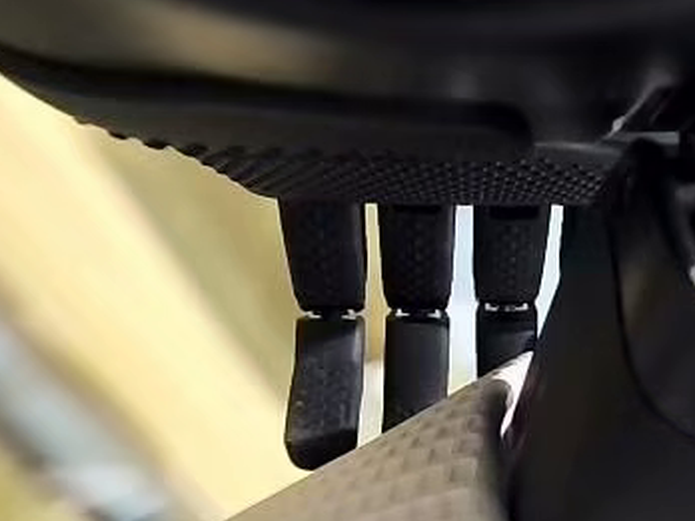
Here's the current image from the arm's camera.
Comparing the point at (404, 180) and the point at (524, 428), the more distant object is the point at (404, 180).
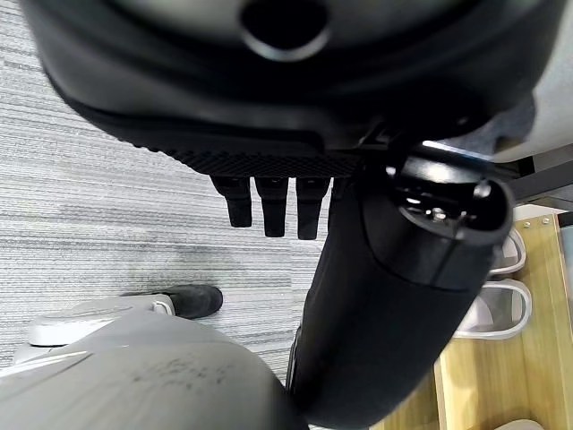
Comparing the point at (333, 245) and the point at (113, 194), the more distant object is the point at (113, 194).
